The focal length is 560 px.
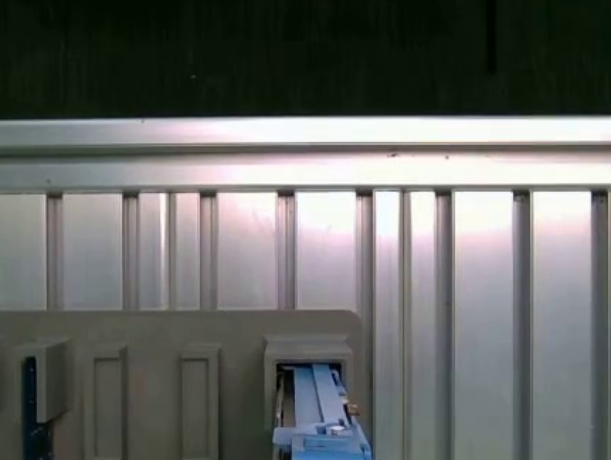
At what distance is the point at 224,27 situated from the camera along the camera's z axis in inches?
44.27

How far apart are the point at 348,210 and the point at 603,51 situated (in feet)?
3.593

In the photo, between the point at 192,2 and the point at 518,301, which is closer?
the point at 518,301

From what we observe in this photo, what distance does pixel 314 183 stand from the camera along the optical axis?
0.287 m

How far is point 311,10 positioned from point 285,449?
3.605ft

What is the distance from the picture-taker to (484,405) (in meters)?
0.282

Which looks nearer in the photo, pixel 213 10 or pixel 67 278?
pixel 67 278

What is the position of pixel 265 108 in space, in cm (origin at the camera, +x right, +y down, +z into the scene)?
(-7.9, -23.7, 111.5)

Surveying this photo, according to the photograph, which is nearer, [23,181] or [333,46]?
[23,181]

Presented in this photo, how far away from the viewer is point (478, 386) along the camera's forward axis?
0.928ft

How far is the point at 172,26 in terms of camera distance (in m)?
1.123

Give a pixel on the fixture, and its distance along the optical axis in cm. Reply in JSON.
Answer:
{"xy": [158, 344], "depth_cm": 27.1}

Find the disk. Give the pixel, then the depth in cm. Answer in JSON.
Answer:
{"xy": [319, 449], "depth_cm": 14.1}

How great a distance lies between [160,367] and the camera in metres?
0.270

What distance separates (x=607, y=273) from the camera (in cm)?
28.8

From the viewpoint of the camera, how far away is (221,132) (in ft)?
0.937

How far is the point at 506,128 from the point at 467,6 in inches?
37.89

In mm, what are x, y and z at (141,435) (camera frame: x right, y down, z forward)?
(-81, 101, 267)

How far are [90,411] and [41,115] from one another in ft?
3.277
